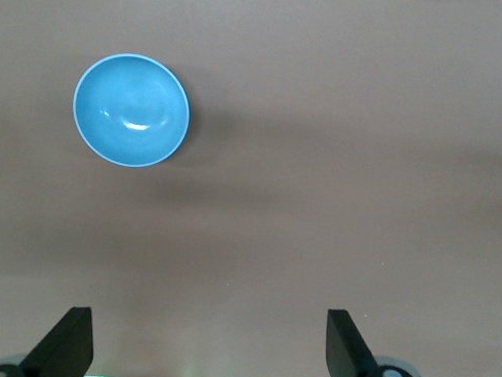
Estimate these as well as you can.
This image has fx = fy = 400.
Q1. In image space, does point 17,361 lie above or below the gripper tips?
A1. below

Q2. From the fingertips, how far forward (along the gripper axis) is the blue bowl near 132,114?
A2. 34.5 cm

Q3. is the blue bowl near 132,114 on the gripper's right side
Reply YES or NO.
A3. NO

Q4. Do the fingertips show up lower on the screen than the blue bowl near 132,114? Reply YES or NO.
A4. YES

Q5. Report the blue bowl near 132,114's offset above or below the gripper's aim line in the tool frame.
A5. 9.9 cm up

